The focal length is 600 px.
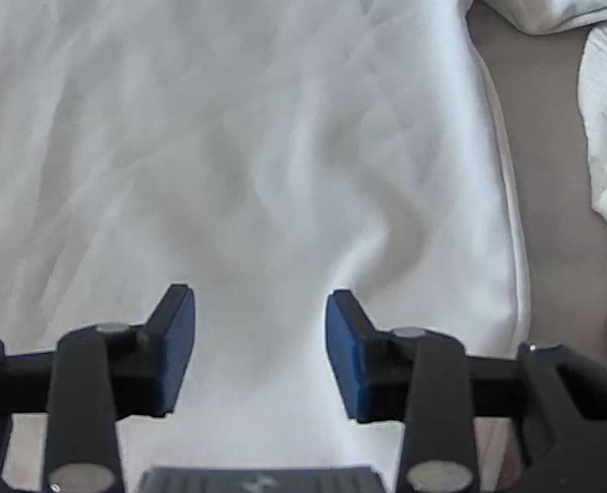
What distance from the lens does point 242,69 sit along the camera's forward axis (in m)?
0.36

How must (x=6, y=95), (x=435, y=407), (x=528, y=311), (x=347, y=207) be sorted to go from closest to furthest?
(x=435, y=407) → (x=528, y=311) → (x=347, y=207) → (x=6, y=95)

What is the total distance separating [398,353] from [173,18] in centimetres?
33.8

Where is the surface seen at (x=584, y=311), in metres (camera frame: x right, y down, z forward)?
(0.153, 0.039, 0.308)

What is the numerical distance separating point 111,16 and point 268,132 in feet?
0.48

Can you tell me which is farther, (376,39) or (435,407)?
(376,39)

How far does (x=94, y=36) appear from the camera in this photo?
1.245 ft

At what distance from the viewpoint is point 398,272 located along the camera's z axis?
320mm

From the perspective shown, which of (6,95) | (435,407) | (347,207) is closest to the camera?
(435,407)

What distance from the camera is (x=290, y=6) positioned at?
0.37m

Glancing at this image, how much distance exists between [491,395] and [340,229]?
24.4cm

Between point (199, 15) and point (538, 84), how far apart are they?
0.22 metres

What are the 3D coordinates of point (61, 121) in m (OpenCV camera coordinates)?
(-0.156, -0.078, 0.366)

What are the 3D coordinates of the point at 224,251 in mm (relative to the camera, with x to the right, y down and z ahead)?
(-43, 3, 336)

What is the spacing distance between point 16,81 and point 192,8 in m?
0.13

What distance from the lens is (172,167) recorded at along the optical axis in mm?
351

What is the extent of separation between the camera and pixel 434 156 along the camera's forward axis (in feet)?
1.10

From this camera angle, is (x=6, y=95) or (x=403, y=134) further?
(x=6, y=95)

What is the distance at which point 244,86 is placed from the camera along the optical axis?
1.178 feet

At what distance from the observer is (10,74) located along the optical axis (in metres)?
0.38

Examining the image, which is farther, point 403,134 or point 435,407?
point 403,134

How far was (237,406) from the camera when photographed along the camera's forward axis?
315 mm

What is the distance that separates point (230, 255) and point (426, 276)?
107mm
